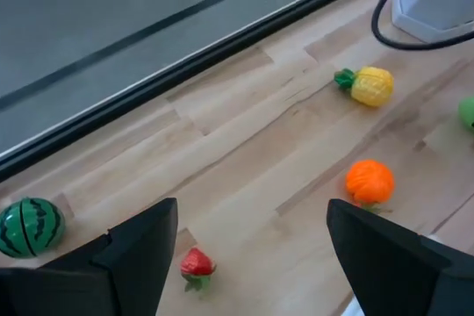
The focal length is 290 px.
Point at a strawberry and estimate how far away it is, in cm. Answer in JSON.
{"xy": [197, 262], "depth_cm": 28.9}
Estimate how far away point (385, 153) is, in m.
0.372
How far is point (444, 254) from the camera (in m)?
0.063
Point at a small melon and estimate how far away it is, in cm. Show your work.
Location: (28, 226)
Edge pixels: (15, 202), (40, 253)
Size in pixels = sqrt((40 - 15)^2 + (253 - 202)^2) = 57 px
Actual size ≈ 5.9 cm
Depth = focal length * actual size / size in pixels = 290 * 5.9 / 57 = 30.0 cm
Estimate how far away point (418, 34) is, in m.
0.458
